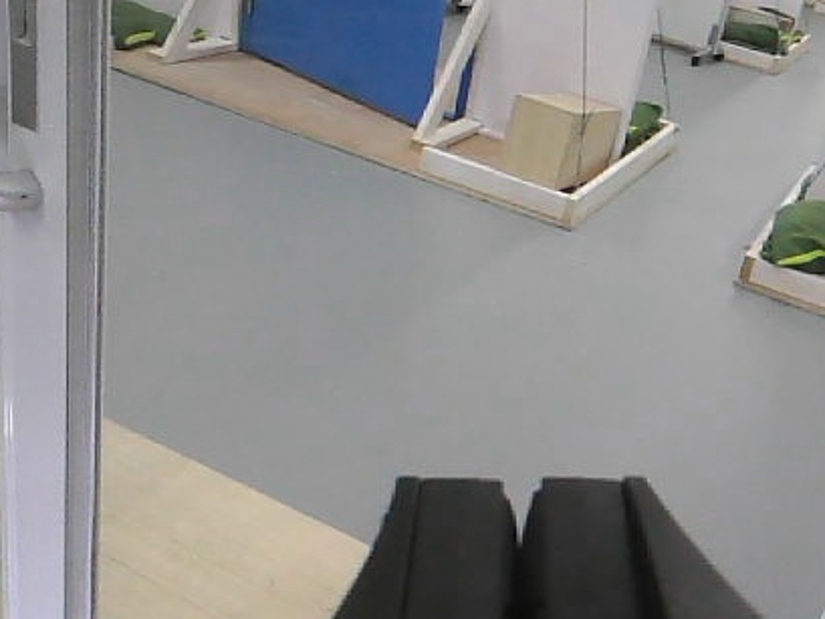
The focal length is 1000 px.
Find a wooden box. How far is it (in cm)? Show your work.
Position in the image: (563, 140)
Edges: (547, 185), (572, 96)
Span in the image = √((572 - 547)² + (185 - 96)²) = 92 px
Actual span ≈ 28.8 cm
Depth = focal length · actual span / span in the image = 1000 · 28.8 / 92 = 313.0 cm
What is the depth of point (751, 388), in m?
2.326
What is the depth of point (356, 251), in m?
2.568
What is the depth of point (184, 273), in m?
2.298
